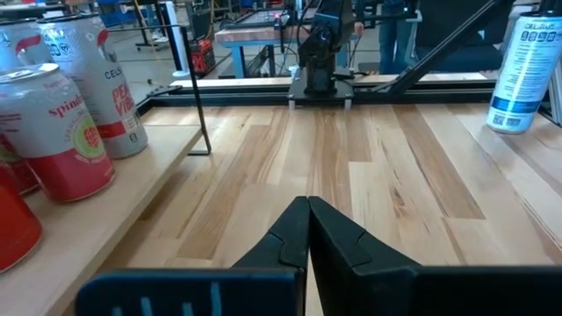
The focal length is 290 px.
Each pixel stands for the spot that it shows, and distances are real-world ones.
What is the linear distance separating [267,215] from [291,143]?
160 millimetres

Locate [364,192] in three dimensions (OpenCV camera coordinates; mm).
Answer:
(96, 38, 334)

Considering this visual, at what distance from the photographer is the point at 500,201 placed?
0.304 metres

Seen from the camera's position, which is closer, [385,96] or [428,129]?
[428,129]

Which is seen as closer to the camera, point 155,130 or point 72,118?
point 72,118

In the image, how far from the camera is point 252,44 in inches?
62.60

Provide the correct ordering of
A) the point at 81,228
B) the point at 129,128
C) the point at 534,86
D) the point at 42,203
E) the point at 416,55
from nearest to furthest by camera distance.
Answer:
the point at 81,228, the point at 42,203, the point at 129,128, the point at 534,86, the point at 416,55

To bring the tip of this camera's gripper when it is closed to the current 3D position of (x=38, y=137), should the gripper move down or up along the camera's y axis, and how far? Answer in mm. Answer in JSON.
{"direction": "up", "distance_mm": 39}

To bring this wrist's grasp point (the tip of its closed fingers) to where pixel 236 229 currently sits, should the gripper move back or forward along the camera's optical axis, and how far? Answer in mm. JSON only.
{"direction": "forward", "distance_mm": 190}

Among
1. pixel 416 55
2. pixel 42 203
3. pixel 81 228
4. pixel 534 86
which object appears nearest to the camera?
pixel 81 228

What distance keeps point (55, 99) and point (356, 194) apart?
307mm

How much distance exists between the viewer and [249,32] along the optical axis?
156.4 centimetres

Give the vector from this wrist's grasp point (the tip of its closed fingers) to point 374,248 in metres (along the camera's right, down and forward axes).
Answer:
(0.011, 0.001, -0.044)

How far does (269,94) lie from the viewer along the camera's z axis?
0.586 m

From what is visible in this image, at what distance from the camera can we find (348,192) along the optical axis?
336mm

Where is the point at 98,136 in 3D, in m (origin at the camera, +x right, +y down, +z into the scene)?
(-0.185, -0.024, 0.284)

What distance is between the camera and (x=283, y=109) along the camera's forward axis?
56.5 cm

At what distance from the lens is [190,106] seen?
61.5 centimetres

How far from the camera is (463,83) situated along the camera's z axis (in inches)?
21.86

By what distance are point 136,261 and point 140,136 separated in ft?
0.521

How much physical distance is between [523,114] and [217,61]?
3644 millimetres

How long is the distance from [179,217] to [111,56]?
190mm

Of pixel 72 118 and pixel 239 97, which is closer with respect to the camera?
pixel 72 118

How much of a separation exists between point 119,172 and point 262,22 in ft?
5.108

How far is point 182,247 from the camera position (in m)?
0.284

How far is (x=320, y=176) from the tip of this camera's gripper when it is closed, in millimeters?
261

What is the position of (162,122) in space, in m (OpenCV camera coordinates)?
(-0.235, -0.074, 0.551)
